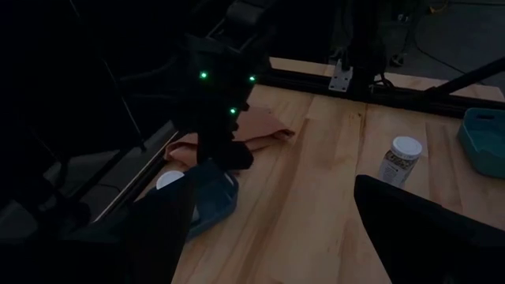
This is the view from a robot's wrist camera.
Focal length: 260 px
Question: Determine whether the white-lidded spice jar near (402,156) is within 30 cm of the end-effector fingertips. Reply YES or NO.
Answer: NO

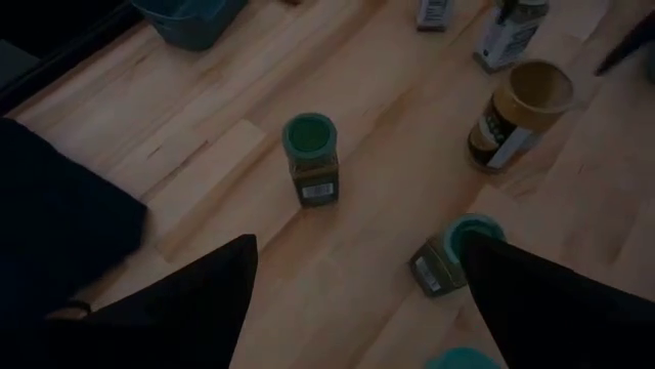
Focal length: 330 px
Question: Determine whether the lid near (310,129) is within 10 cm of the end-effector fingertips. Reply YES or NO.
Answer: NO

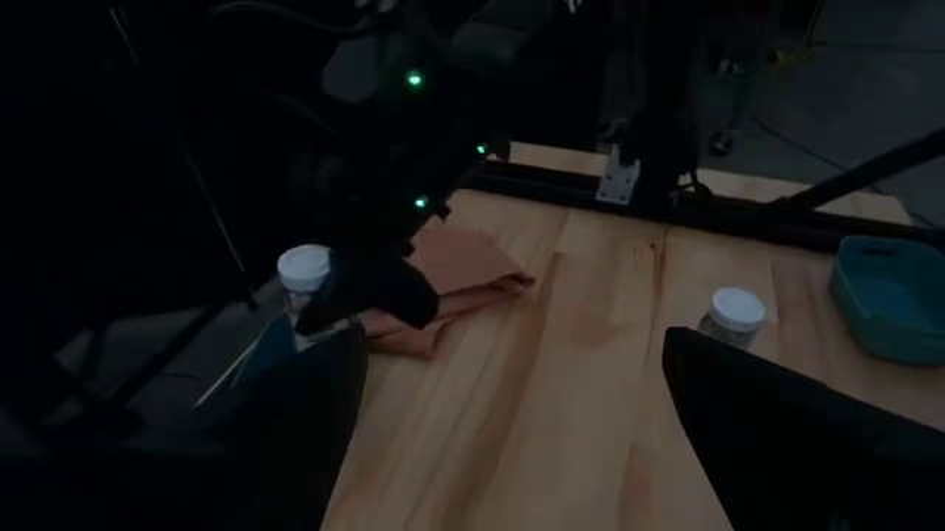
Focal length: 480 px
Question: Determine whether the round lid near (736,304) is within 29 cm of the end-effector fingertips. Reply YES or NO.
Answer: NO

